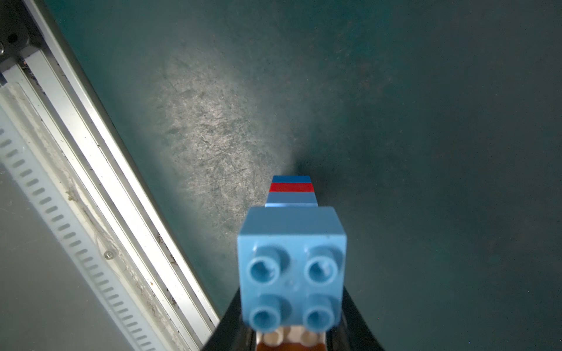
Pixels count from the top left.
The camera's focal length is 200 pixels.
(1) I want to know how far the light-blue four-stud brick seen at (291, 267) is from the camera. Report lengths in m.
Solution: 0.059
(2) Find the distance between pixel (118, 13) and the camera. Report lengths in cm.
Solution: 18.4
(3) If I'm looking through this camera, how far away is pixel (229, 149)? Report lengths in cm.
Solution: 20.9
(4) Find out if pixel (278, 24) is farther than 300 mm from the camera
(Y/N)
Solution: N
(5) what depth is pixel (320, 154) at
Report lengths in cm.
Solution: 20.6
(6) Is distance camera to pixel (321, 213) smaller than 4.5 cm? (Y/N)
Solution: N
